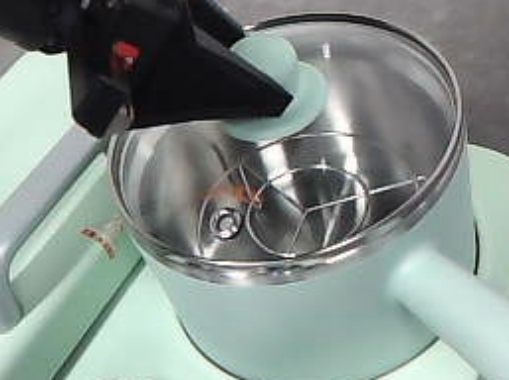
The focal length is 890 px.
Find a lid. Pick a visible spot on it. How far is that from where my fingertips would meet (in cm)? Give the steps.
Where the fingertips would meet: pixel (243, 348), depth ≈ 12.3 cm
Lid: pixel (234, 210), depth ≈ 40.0 cm
Ahead = object depth − fingertip depth = 40.0 − 12.3 = 27.7 cm
Right of the fingertips ≈ -0.2 cm
Down from the fingertips ≈ 0.5 cm
Total distance = √(ahead² + right² + down²) = √(27.7² + (-0.2)² + 0.5²) = 27.7 cm
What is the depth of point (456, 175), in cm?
35.7
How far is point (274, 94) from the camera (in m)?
0.354
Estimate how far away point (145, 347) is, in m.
0.430
